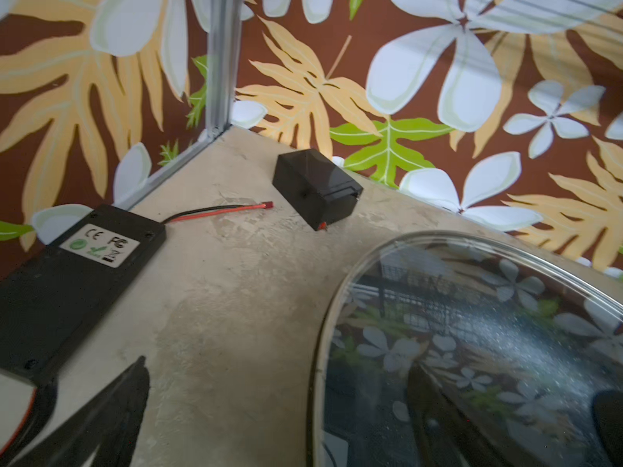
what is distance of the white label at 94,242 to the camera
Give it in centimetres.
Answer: About 22.1 centimetres from the camera.
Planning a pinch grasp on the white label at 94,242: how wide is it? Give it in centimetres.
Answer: 2.9 centimetres wide.
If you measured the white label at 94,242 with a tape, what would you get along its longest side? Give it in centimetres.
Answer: I'd say 5.0 centimetres.
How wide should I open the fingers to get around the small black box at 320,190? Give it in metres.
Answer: Around 0.079 metres, I'd say.
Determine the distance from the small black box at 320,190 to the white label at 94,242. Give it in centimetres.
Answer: Close to 23.1 centimetres.
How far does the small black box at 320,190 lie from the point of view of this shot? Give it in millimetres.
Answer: It's about 313 millimetres away.
